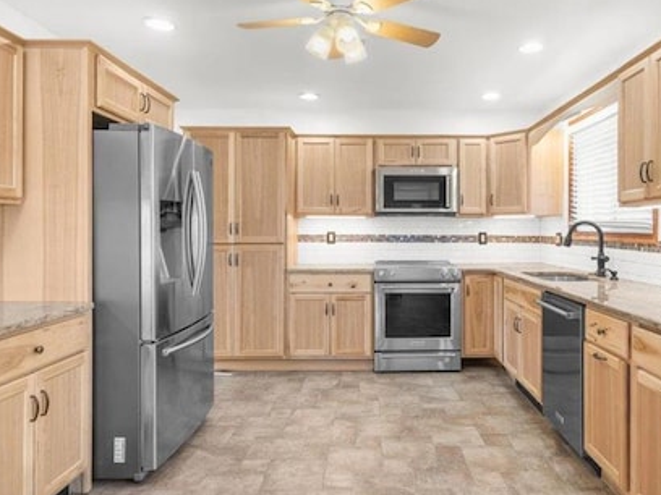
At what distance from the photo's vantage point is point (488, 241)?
4735 mm

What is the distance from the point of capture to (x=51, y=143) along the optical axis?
2396 mm

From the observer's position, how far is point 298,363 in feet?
14.3

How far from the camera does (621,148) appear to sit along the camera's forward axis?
2.45 m

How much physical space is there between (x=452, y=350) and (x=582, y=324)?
75.7 inches

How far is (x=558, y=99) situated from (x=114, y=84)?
3.73 m

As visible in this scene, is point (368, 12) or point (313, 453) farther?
point (313, 453)

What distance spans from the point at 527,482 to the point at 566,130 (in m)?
3.11

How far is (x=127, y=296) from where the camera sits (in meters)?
2.46

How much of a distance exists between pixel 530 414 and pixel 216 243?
294 centimetres

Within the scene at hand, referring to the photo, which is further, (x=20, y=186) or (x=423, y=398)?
(x=423, y=398)

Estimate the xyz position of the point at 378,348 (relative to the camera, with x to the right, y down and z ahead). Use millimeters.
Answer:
(448, 906, 4159)

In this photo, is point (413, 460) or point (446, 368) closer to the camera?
point (413, 460)

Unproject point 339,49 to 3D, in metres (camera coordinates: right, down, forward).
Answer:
(0.06, -1.10, 2.53)

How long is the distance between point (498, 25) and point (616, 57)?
1105 mm

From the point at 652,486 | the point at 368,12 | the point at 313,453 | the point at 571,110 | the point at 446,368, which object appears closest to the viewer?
the point at 652,486

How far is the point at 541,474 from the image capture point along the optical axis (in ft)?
7.66

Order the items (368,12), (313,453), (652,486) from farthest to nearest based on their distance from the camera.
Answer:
1. (313,453)
2. (368,12)
3. (652,486)

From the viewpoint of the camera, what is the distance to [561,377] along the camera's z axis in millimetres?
2537

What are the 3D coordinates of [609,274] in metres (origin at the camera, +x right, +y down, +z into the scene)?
(1.98, 0.19, 3.04)

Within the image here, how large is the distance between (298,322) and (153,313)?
76.0 inches

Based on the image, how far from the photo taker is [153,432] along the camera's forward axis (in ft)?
8.23

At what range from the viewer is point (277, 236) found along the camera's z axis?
4.24m
